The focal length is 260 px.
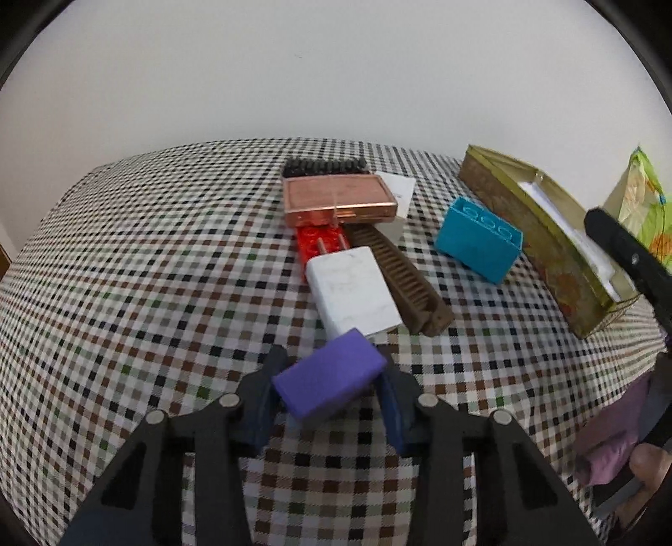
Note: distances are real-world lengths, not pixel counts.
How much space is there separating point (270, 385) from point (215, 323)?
0.06 m

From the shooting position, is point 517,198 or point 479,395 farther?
point 517,198

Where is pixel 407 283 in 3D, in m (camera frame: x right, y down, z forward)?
(0.044, -0.002, 0.145)

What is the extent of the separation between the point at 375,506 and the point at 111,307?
19.6cm

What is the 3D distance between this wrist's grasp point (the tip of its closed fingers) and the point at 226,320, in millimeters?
60

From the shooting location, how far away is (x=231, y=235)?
0.592 feet

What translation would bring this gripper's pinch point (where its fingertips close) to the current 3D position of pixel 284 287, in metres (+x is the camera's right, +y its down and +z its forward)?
(-0.028, -0.034, 0.023)

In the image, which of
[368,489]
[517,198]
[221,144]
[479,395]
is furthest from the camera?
[221,144]

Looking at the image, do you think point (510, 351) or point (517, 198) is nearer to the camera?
point (510, 351)

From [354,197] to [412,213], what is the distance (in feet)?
0.29

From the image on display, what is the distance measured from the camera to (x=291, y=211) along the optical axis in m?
0.14

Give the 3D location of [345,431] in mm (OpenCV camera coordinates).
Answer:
(7, 66, 103)

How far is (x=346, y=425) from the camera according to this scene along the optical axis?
105mm

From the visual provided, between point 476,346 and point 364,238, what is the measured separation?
9.7 centimetres

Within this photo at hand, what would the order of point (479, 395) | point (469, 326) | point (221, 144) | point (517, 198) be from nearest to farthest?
point (479, 395)
point (469, 326)
point (517, 198)
point (221, 144)

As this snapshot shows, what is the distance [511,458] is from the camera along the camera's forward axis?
46 millimetres

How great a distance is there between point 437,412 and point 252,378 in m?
0.07

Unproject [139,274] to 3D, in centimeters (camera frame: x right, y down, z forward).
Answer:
(-14.0, -0.9, 15.1)

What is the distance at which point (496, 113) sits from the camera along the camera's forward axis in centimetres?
28.8

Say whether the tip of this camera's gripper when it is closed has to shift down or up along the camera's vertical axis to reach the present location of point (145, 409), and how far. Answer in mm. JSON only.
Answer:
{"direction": "down", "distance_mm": 28}

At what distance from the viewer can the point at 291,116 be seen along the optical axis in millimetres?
320

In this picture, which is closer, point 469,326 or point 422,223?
point 469,326

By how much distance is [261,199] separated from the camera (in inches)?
8.47

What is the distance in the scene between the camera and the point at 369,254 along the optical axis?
0.13 metres

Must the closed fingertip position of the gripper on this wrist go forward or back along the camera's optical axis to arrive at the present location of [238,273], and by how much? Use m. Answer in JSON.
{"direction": "forward", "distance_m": 0.028}

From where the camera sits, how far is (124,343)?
0.12 metres

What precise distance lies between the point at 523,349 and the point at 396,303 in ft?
0.33
